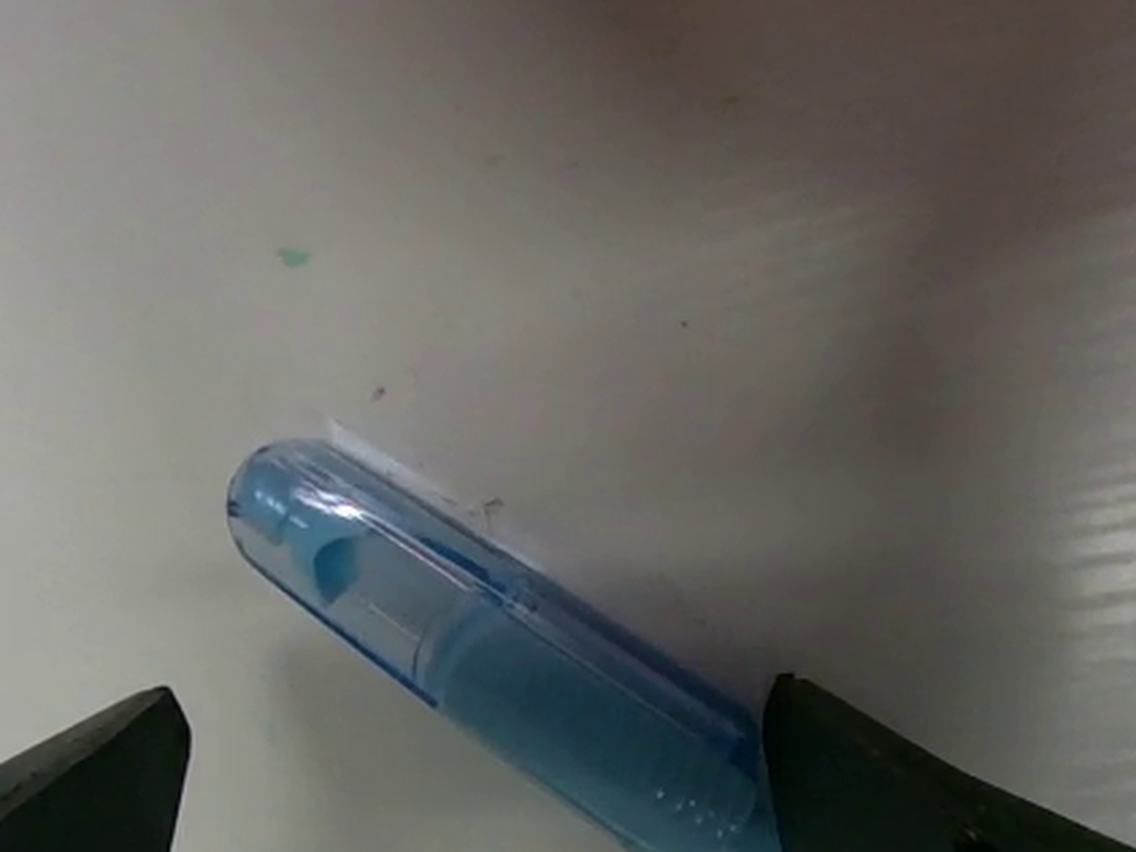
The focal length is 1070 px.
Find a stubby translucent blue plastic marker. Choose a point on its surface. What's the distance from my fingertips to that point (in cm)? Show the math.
Where the fingertips would meet: pixel (473, 706), depth ≈ 14.9 cm
Stubby translucent blue plastic marker: pixel (545, 680), depth ≈ 14.6 cm
Forward = object depth - fingertip depth = 14.6 - 14.9 = -0.3 cm
Right of the fingertips ≈ 1.0 cm
Down from the fingertips ≈ -0.4 cm
Total distance = √(forward² + right² + down²) = √((-0.3)² + 1.0² + (-0.4)²) = 1.1 cm
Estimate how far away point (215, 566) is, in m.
0.174
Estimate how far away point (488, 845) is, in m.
0.181
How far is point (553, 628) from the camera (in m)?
0.146
